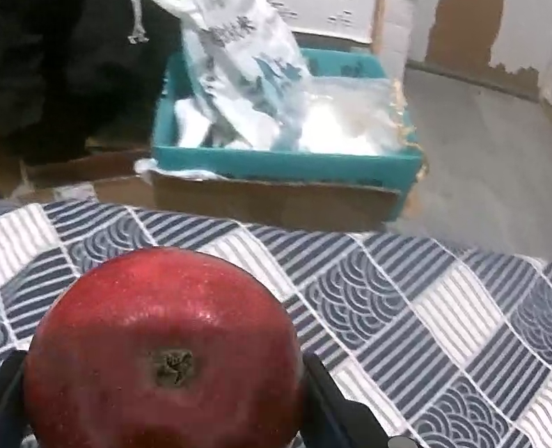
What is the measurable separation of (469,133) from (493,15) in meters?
0.535

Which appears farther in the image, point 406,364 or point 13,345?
point 406,364

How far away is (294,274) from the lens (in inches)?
14.41

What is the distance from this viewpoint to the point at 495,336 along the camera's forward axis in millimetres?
354

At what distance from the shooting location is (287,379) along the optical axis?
8.7 centimetres

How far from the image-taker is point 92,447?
69 mm

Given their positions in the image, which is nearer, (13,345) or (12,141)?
(13,345)

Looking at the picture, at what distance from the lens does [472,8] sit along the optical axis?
1.354m

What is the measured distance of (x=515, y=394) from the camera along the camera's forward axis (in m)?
0.318

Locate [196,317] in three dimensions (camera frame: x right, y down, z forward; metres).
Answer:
(-0.015, 0.018, 0.081)

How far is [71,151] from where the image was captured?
819 mm

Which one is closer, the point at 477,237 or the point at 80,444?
the point at 80,444

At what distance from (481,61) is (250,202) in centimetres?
143.8

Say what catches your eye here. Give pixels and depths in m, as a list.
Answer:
- big red apple (163, 398): 0.073 m

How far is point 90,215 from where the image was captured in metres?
0.374

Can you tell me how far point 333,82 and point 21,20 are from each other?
430 mm

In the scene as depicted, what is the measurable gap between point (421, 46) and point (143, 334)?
1.707 metres

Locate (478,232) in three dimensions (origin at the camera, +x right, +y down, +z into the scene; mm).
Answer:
(523, 12, 1012)
